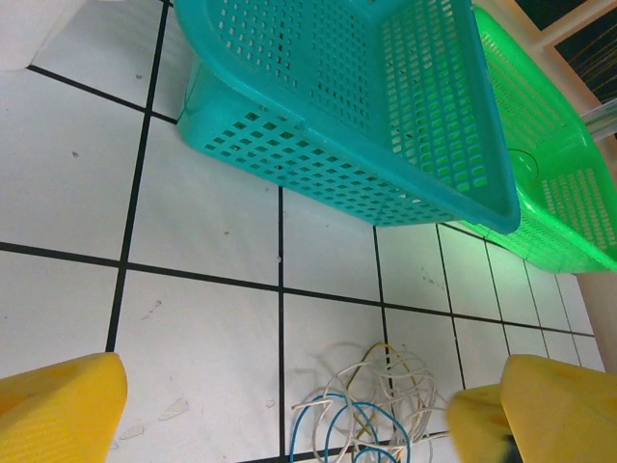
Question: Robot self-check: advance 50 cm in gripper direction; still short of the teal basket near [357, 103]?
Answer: no

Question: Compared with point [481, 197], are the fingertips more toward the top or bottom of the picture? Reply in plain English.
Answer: The fingertips are closer to the bottom edge than point [481, 197].

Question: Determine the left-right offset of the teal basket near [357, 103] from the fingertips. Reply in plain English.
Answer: Should be 4.7 cm to the right.

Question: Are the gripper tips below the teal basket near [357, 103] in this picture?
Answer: Yes.

